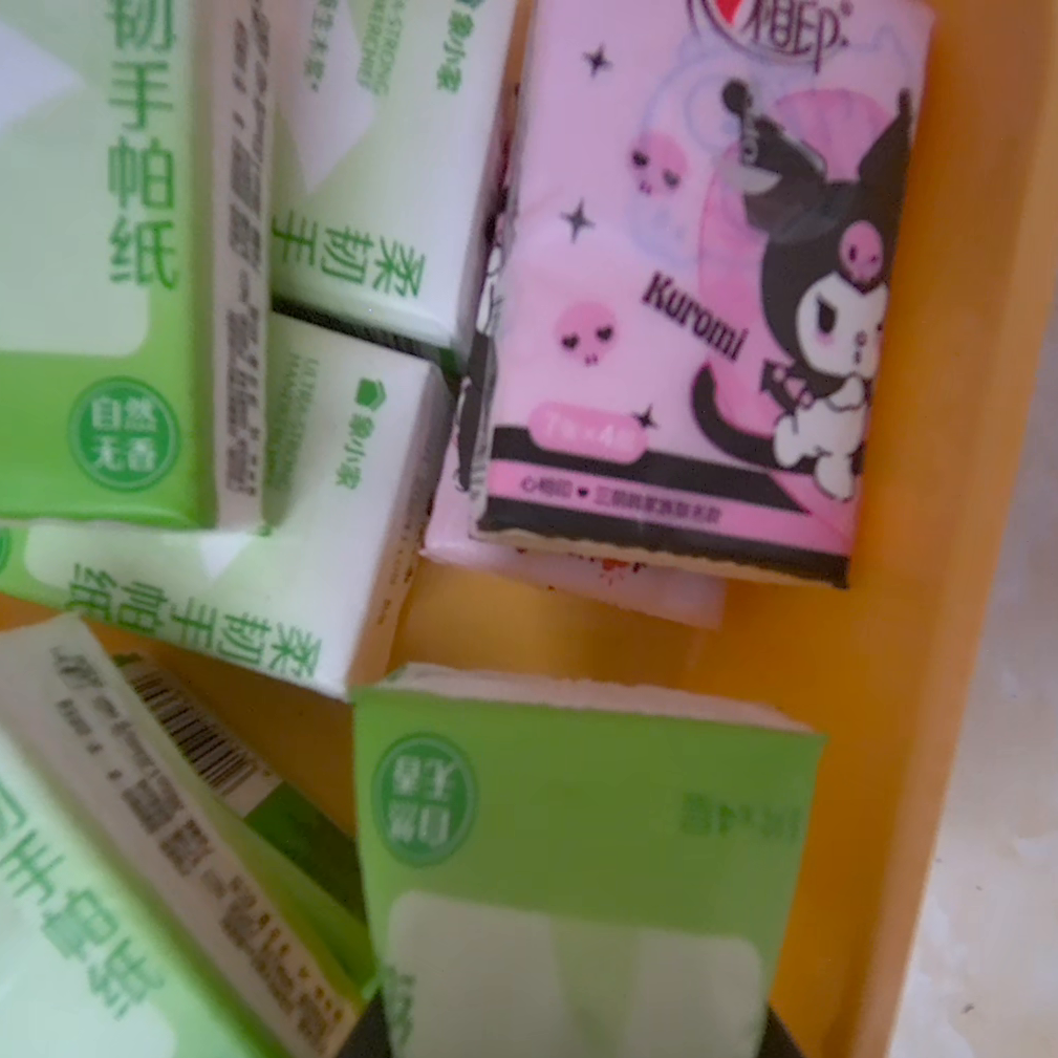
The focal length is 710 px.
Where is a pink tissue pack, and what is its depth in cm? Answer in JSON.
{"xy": [712, 146], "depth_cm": 9.0}
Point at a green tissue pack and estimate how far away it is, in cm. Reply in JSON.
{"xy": [41, 1055], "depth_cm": 8.5}
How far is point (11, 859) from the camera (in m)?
0.084
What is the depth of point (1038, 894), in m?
0.161
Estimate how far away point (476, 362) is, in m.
0.115
